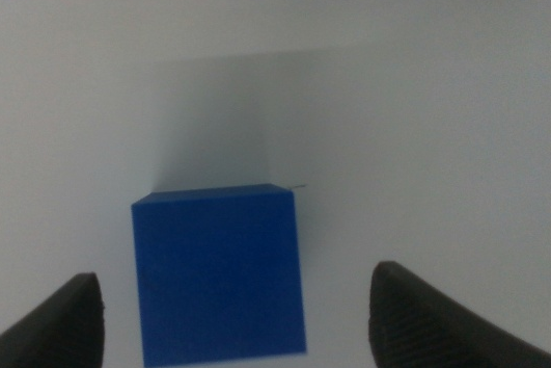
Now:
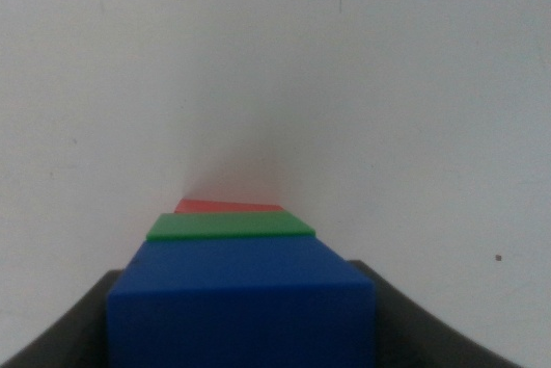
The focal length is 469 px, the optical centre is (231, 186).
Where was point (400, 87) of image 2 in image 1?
out of view
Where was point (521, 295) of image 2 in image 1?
out of view
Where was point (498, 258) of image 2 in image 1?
out of view
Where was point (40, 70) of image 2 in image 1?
out of view
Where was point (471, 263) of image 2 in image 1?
out of view
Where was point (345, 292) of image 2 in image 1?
on the gripper
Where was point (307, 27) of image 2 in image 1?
out of view
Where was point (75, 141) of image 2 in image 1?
out of view
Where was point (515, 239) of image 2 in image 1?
out of view
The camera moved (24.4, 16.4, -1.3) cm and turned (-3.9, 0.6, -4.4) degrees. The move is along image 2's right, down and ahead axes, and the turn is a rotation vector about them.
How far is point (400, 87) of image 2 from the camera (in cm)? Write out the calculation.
In image 1: out of view, so can't triangulate
Depth by eye ≈ 22.8 cm
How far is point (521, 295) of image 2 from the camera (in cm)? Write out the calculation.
In image 1: out of view, so can't triangulate
Depth by eye ≈ 23.9 cm
